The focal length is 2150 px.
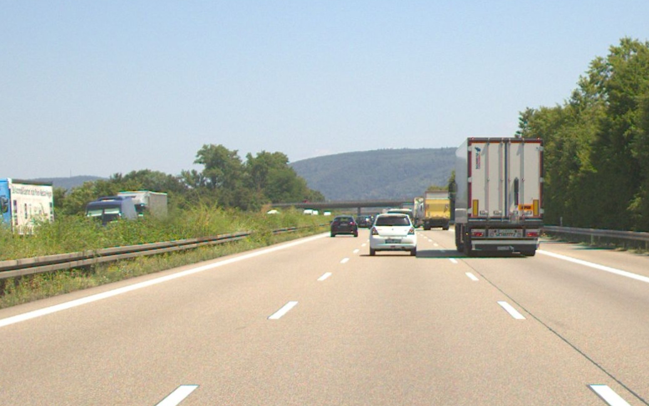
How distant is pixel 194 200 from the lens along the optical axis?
7248 cm

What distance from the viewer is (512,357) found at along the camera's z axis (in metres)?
22.2

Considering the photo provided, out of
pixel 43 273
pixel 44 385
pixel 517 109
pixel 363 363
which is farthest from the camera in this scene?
pixel 517 109

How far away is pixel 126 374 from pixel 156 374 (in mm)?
355

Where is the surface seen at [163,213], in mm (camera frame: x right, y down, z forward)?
(-5109, 336, 68512)

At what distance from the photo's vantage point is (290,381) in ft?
63.0

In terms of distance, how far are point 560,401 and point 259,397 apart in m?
2.47

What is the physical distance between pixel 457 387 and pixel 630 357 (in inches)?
171

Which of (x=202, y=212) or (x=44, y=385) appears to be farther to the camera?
(x=202, y=212)

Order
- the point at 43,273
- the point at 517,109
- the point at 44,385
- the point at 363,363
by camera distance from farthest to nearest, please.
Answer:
the point at 517,109 > the point at 43,273 > the point at 363,363 > the point at 44,385

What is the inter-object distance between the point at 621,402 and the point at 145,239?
41.1 m

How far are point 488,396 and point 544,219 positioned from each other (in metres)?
54.3

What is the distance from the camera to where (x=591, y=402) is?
1717cm

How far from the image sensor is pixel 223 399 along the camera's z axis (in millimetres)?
17469

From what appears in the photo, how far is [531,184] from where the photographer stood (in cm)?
7168

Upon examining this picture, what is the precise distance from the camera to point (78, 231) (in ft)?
152

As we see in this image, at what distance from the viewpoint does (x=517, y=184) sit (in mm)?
71693

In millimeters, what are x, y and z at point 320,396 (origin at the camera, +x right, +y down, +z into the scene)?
(-33, 1583, 17629)

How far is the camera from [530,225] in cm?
7165

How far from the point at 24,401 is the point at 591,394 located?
4674 millimetres

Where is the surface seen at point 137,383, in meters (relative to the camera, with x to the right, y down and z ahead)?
(-1.65, 1.59, 19.04)

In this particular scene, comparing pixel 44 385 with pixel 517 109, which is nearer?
pixel 44 385

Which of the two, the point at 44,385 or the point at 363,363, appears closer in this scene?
the point at 44,385
